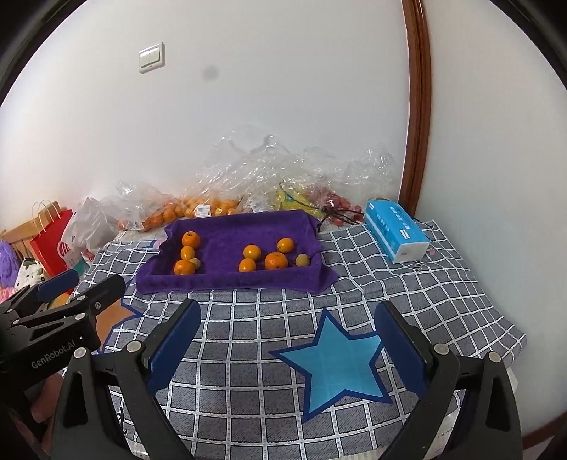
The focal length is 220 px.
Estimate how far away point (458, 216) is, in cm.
45.7
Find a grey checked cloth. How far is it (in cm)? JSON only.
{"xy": [233, 401], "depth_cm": 21.4}
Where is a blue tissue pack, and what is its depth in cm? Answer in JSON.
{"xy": [398, 235], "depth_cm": 39.1}
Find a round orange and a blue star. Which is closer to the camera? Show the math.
Round orange: at (274, 261), depth ≈ 39.1 cm
Blue star: at (335, 364), depth ≈ 25.4 cm
Depths: 25.4 < 39.1
Closer to the camera: blue star
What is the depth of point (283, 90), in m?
0.493
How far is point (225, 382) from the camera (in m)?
0.233
